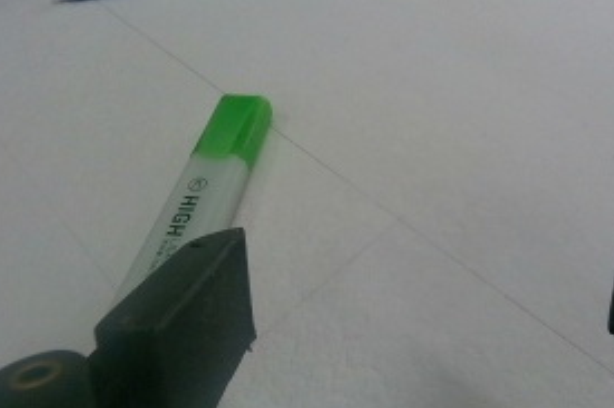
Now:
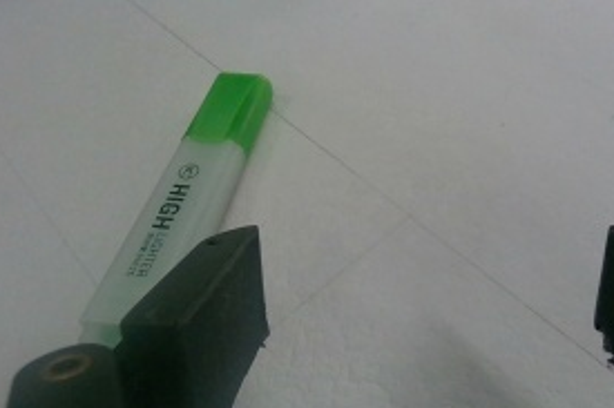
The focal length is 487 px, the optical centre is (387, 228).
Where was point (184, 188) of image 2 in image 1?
[194, 199]
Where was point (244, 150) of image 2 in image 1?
[247, 164]
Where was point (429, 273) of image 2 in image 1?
[418, 270]
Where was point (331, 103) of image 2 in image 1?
[326, 120]
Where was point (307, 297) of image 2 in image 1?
[307, 294]
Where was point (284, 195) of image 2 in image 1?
[285, 203]
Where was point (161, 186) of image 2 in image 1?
[173, 197]
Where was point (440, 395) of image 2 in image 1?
[430, 378]
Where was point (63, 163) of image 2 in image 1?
[81, 181]
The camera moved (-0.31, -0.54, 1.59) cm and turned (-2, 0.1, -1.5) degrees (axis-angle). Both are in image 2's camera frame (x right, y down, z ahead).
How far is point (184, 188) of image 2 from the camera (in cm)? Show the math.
Same point in image 1: (194, 199)
Lens distortion: small
Without the rotation = (194, 199) rotated by (2, -0.1, 1.5) degrees = (194, 177)
Shift in y = 177 − 188 = -11 px
Pixels from centre = 177 − 228 = -51 px
Depth = (focal length × move down − pixels from centre × move ahead) ÷ shift = (487 × (-0.54) − (-51) × 1.59) ÷ (-11) = (-262.98 − (-81.09)) ÷ (-11) = -181.89 ÷ (-11) = 16.5 cm
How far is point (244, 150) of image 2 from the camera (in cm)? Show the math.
Same point in image 1: (247, 164)
Lens distortion: small
Without the rotation = (247, 164) rotated by (2, -0.1, 1.5) degrees = (247, 143)
Shift in y = 143 − 150 = -7 px, too small to triangulate
Depth ≈ 18.1 cm
